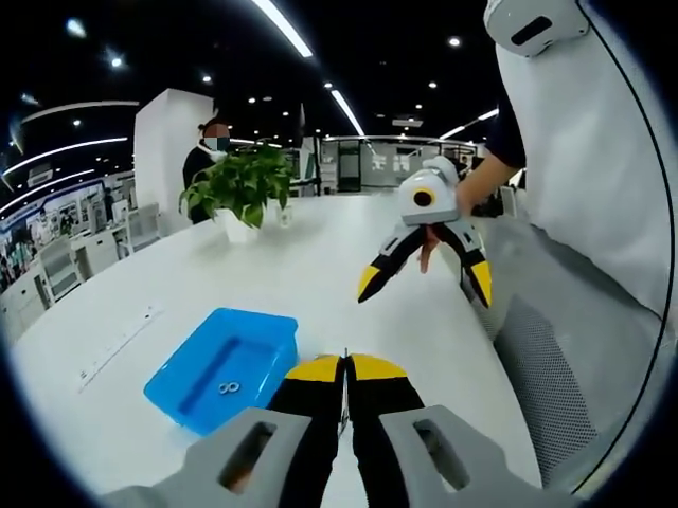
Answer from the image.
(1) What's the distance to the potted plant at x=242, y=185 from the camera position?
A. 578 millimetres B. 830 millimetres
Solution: A. 578 millimetres
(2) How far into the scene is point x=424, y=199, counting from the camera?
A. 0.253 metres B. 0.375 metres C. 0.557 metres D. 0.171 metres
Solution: A. 0.253 metres
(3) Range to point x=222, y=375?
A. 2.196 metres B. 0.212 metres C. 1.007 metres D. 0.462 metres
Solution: B. 0.212 metres
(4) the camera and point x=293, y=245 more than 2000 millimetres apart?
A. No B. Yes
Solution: A. No
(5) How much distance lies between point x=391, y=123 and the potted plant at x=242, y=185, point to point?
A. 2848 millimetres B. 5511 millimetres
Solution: B. 5511 millimetres
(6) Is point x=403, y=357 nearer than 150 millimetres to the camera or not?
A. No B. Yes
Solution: A. No
